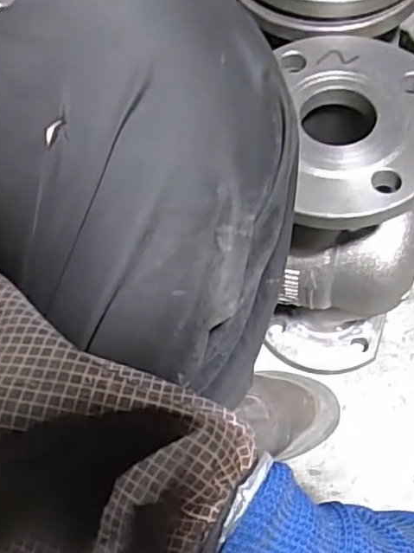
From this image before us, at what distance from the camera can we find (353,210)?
0.38 metres

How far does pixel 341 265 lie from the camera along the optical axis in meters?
0.48

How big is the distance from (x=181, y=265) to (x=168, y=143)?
0.153ft

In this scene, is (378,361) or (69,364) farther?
(378,361)

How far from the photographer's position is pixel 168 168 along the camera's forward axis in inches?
8.33

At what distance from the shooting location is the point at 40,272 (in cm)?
22.0

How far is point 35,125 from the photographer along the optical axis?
0.695ft

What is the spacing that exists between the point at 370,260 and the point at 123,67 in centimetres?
30.6

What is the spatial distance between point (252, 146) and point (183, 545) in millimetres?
132

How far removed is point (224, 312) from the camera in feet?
0.79

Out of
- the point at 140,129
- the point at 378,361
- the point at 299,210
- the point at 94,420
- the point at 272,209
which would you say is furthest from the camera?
the point at 378,361

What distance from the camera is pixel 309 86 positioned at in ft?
1.42

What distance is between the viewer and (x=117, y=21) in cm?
20.7

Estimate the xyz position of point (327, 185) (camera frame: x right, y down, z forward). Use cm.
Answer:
(7.7, -5.7, 39.3)

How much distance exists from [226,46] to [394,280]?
0.31 m

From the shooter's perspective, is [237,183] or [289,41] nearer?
[237,183]

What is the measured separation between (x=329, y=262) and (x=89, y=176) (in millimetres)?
298

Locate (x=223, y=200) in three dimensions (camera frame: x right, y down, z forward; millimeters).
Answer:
(6, -26, 219)

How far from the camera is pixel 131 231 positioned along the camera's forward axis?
216 mm

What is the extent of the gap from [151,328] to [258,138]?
0.282 feet

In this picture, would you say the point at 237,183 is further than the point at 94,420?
Yes

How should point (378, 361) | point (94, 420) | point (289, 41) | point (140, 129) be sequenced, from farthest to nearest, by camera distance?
point (378, 361) → point (289, 41) → point (140, 129) → point (94, 420)

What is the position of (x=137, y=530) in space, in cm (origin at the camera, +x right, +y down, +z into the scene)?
(-1.9, 7.1, 16.5)
